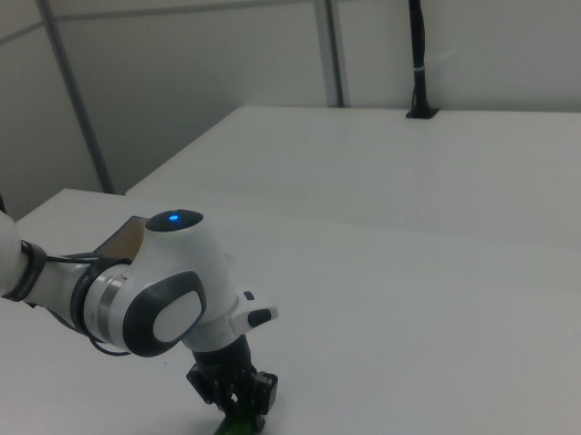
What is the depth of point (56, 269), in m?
0.772
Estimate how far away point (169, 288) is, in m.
0.750
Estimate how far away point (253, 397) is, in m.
0.953
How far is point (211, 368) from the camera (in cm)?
87.7
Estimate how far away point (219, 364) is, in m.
0.871
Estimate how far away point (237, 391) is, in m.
0.914
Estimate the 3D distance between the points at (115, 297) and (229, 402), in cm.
30.6
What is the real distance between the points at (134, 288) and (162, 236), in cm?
6.8
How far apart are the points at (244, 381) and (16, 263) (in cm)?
39.3
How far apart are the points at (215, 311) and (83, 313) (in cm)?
15.6
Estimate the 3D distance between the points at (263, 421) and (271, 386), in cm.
8.3
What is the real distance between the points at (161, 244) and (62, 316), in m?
0.154
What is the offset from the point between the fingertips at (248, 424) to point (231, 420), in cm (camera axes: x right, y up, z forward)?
-2.4, 0.7, -0.3
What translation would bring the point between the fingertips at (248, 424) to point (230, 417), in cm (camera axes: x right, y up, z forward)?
-2.5, 1.1, -0.6
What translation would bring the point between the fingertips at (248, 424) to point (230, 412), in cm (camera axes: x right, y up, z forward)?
-2.5, 2.0, -0.7
